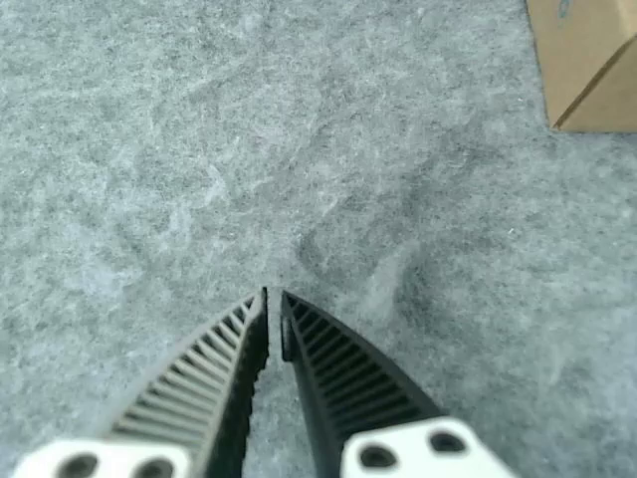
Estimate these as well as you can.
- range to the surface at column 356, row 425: 8.2 centimetres
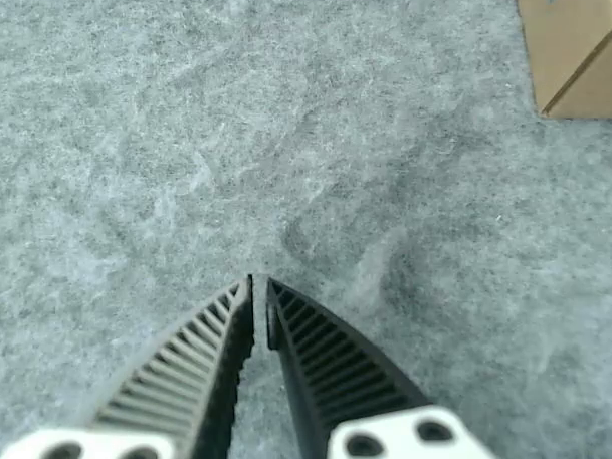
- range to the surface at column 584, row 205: 16.1 centimetres
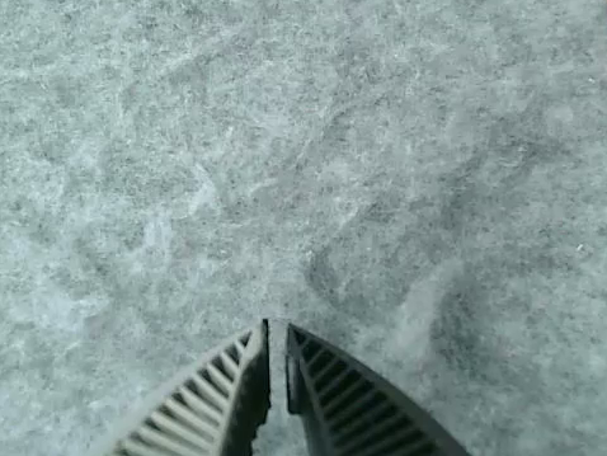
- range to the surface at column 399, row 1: 19.4 centimetres
